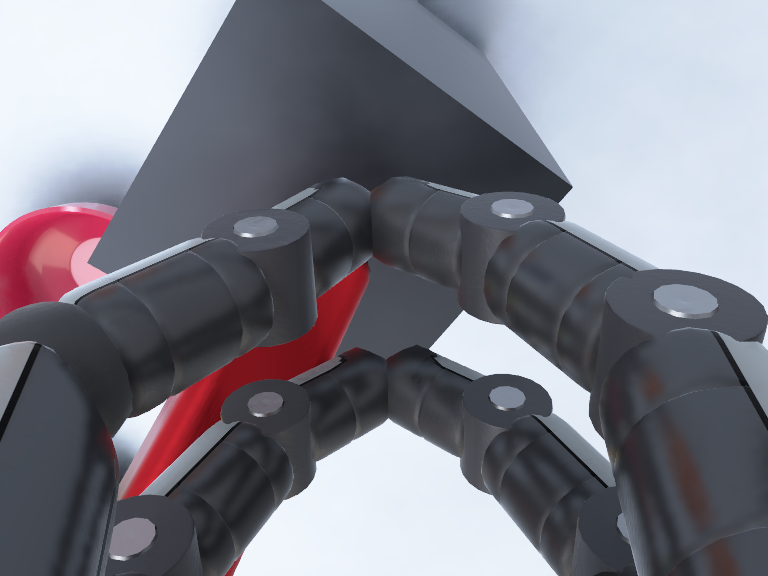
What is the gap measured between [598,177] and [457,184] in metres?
0.210

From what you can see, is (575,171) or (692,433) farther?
(575,171)

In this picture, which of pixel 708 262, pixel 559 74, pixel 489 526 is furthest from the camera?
pixel 489 526

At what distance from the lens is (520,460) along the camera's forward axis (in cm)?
11.4

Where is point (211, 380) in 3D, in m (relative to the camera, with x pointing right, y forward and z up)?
(-0.034, 0.137, -0.018)

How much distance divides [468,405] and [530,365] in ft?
0.990

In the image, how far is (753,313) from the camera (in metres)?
0.078

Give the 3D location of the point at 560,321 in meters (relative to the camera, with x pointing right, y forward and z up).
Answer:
(0.023, 0.090, -0.004)

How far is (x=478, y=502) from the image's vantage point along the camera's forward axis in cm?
47.0

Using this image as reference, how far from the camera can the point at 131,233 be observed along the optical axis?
0.180 m

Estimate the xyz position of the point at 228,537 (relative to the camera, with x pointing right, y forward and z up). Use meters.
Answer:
(-0.024, 0.107, -0.038)

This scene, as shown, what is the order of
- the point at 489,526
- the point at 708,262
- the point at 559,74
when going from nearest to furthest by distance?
the point at 559,74 < the point at 708,262 < the point at 489,526

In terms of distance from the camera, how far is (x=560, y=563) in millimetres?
104

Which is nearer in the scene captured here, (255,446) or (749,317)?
(749,317)

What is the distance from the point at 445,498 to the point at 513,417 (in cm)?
36.7

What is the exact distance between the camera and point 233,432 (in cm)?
11.9

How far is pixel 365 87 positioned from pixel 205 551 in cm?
10.6

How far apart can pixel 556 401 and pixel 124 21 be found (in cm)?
31.6

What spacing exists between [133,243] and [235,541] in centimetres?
9.8

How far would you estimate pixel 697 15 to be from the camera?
322mm

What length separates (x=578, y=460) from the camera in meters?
0.111

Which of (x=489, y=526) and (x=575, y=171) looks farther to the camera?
(x=489, y=526)

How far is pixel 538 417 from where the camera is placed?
0.121m
